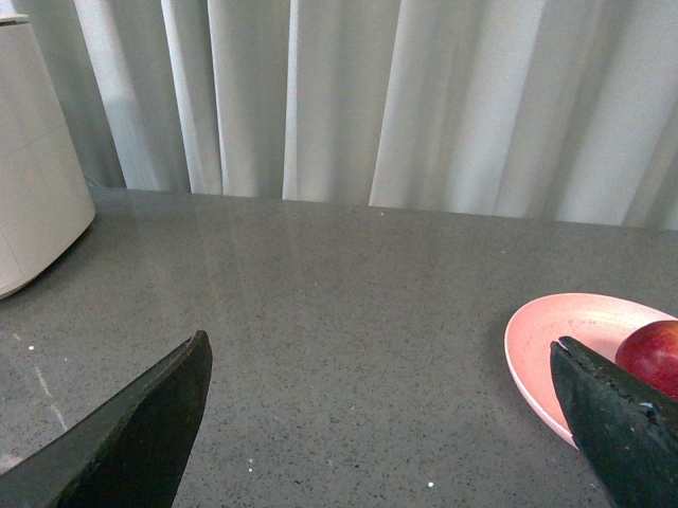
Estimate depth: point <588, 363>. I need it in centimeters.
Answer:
8.6 centimeters
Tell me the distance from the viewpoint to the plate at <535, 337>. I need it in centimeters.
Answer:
44.4 centimeters
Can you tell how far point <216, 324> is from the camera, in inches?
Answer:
18.7 inches
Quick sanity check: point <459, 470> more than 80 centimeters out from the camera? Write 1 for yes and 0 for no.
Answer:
0
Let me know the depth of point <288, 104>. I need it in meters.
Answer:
0.645 meters
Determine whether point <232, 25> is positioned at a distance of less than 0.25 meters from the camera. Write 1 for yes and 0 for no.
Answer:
0
